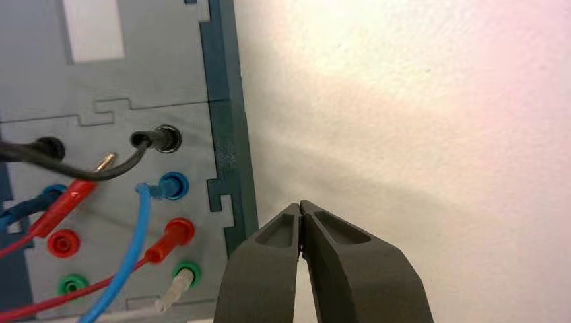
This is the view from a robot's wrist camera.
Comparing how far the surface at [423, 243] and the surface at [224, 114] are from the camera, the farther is the surface at [423, 243].
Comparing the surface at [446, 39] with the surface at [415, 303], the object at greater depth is the surface at [446, 39].
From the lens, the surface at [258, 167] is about 0.231 m away.
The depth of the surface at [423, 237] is 0.239 m.
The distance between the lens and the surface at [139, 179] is 0.142 m.
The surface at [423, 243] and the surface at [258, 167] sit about 0.152 m from each other.
